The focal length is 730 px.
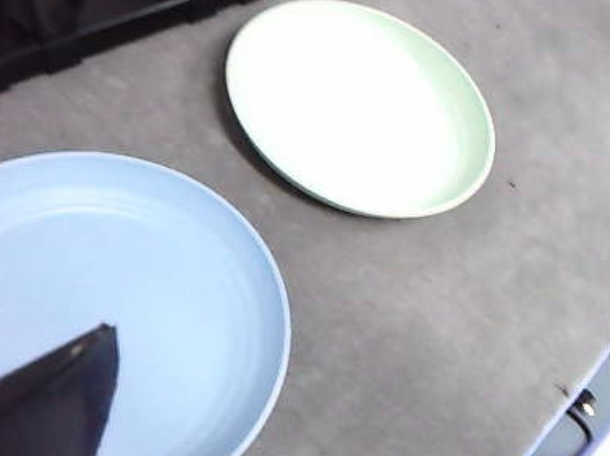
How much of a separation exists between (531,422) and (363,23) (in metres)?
0.322

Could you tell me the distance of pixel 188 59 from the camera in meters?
0.515

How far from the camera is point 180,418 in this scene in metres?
0.374

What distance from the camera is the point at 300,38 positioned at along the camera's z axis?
548 millimetres

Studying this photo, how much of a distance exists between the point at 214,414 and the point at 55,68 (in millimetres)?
242

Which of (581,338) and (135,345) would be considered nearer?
(135,345)

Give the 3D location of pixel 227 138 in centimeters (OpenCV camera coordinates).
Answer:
(-5.1, -5.9, 48.7)

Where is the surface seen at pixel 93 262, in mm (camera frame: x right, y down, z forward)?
(-113, 18, 407)

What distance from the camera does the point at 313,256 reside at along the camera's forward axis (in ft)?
1.492

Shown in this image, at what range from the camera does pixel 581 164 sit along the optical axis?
575mm

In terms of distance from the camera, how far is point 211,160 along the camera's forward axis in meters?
0.473

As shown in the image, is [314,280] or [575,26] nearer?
[314,280]

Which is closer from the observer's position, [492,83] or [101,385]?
[101,385]

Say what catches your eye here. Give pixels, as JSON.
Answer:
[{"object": "blue plate", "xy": [65, 327]}]

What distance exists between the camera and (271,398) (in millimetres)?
370

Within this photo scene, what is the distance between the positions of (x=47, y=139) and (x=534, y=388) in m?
0.330

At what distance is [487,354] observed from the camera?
45.1 cm

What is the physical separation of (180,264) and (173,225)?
0.077ft
